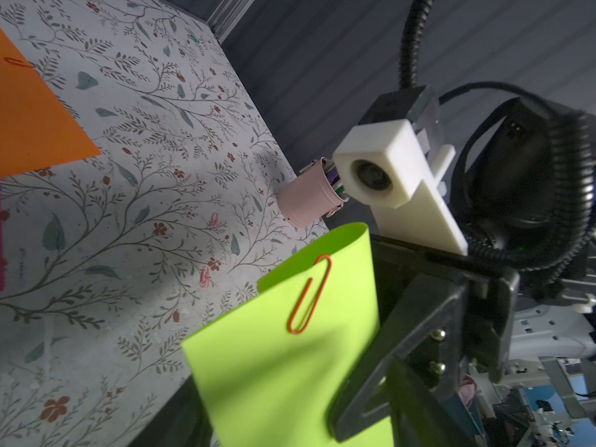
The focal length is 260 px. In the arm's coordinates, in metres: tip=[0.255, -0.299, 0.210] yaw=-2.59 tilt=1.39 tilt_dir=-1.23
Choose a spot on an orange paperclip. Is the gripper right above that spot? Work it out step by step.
Orange paperclip: pixel (309, 294)
Going straight down, the gripper lands at: (91, 440)
Gap right in the image ≈ -0.020 m (as if seen from straight overhead; perspective puts the point's pixel right of the landing spot)
Gap up in the image ≈ 0.012 m
Image right, in the arm's axes = (cos(yaw), sin(yaw)) = (cos(-2.59), sin(-2.59)) = (-0.852, -0.524)
Image up, in the arm's axes = (-sin(yaw), cos(yaw)) = (0.524, -0.852)
Move = gap right × image right + gap up × image up = -0.020 × (-0.852, -0.524) + 0.012 × (0.524, -0.852) = (0.023, 0.000) m
Target = tip + move = (0.255, -0.299) + (0.023, 0.000) = (0.278, -0.299) m
Length of the move = √(0.023² + 0.000²) = 0.023 m
Lined up (within 0.02 m)? 0.023 ≥ 0.02, so no
